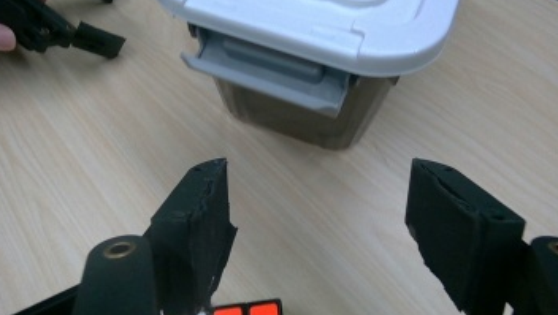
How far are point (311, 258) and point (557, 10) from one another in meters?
0.392

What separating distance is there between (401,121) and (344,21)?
15.3cm

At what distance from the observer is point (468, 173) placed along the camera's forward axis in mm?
277

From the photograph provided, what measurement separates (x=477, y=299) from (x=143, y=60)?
13.34 inches

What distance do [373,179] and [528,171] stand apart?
5.17 inches

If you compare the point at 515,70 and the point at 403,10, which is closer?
the point at 403,10

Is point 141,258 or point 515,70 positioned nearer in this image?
point 141,258

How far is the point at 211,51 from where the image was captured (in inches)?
8.03

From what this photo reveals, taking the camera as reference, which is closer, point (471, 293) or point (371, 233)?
point (471, 293)

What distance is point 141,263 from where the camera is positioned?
0.062 m

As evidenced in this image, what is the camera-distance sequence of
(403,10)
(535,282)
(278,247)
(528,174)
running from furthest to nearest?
(528,174), (278,247), (403,10), (535,282)

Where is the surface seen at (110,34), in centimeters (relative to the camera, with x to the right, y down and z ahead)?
(-15.2, -11.1, 31.3)

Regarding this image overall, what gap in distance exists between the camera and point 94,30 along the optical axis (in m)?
0.304

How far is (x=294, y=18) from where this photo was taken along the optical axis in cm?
17.3

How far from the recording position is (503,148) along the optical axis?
28.9 centimetres

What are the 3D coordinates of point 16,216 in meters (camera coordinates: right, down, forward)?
(-0.197, 0.044, 0.261)

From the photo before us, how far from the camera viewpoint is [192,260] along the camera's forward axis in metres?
0.070

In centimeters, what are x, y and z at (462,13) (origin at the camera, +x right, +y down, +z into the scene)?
(20.0, -15.8, 37.0)

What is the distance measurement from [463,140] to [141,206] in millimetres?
271

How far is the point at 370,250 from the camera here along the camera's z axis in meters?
0.248

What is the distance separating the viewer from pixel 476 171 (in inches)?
10.94

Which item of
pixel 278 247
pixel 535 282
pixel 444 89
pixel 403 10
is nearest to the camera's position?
pixel 535 282

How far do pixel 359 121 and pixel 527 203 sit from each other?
0.157 metres
